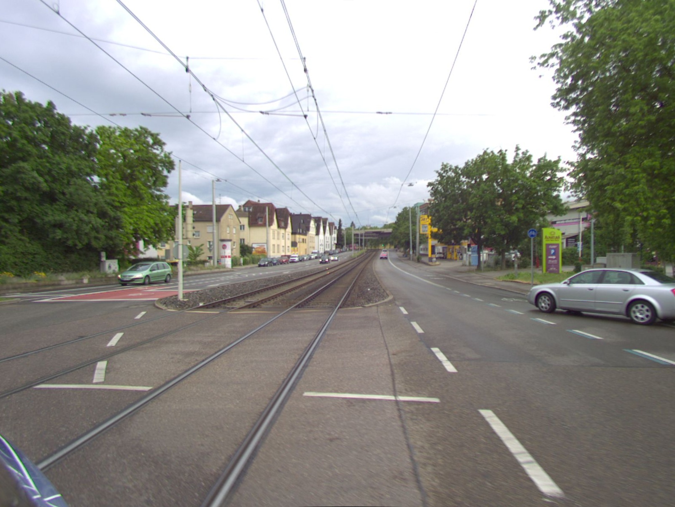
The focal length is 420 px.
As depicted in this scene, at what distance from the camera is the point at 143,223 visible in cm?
4003

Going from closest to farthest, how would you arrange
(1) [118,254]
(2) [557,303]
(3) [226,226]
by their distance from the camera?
(2) [557,303], (1) [118,254], (3) [226,226]

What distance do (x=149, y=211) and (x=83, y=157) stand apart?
23.5ft

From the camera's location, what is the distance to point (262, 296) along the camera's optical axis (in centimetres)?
1902

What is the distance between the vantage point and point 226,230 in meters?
80.1

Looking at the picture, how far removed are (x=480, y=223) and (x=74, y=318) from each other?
3701 cm

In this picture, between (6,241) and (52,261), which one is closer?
(6,241)

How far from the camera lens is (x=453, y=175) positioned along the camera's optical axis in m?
42.7

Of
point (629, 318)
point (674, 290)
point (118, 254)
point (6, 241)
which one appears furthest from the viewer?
point (118, 254)

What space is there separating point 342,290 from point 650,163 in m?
13.7

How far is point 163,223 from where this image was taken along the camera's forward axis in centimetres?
4235

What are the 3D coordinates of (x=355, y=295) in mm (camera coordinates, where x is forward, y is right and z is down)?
(18115, 802, 1755)

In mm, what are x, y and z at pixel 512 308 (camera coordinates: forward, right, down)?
(12718, 5365, 1639)

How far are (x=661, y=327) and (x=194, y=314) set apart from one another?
1161 cm

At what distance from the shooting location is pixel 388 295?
14.4 metres

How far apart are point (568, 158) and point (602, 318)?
7.86m

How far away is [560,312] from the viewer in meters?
11.9

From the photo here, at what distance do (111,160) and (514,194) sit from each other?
121ft

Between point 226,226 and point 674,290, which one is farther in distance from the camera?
point 226,226

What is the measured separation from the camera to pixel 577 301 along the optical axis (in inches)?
463

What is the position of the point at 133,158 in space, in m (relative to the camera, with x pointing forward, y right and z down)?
(39.93, -18.96, -8.61)

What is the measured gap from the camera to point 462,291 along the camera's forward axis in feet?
64.0

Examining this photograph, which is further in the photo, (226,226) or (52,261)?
(226,226)
